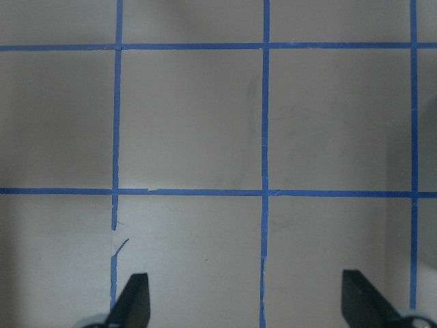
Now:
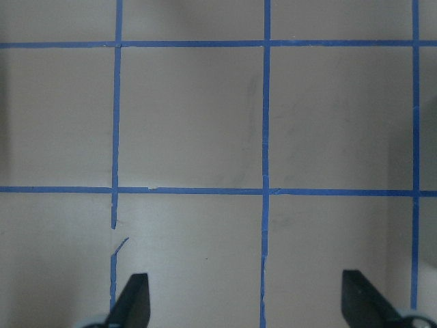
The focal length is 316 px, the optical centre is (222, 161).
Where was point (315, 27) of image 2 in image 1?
[314, 30]
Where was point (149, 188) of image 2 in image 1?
[150, 190]
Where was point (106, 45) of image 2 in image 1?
[106, 48]
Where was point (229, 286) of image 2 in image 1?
[228, 287]
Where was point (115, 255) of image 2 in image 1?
[115, 256]
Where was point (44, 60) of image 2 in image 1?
[45, 62]
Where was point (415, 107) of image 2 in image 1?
[413, 109]
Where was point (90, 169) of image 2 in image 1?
[90, 170]
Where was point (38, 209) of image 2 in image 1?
[39, 210]
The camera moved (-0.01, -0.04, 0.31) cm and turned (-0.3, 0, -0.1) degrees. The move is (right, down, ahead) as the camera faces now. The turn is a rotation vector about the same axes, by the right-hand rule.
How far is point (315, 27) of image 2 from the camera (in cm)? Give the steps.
Match in image 1: (314, 30)
Lens distortion: small
Without the rotation = (314, 30) rotated by (0.3, 0, 0.1) degrees = (314, 28)
Parallax in x = 314 − 315 = -1 px, too small to triangulate
Estimated depth ≈ 51.0 cm
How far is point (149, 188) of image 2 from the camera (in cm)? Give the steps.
Match in image 1: (150, 190)
Lens distortion: small
Without the rotation = (150, 190) rotated by (0.3, 0, 0.1) degrees = (150, 188)
Parallax in x = 150 − 149 = 1 px, too small to triangulate
Estimated depth ≈ 51.8 cm
